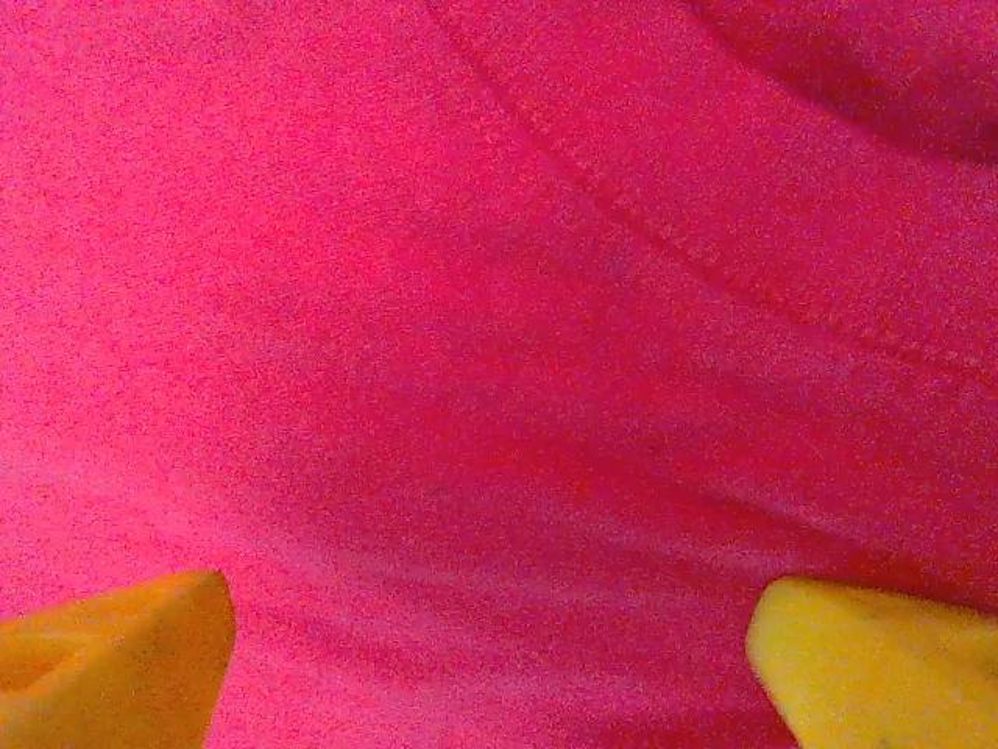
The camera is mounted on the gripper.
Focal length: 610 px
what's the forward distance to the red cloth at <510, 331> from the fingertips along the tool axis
11 mm from the fingertips.
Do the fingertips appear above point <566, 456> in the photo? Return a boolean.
False.
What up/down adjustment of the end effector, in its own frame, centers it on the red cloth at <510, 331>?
Shift 40 mm up.
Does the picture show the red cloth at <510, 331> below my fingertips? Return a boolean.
False.
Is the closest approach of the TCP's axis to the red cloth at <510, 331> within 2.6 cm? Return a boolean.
false
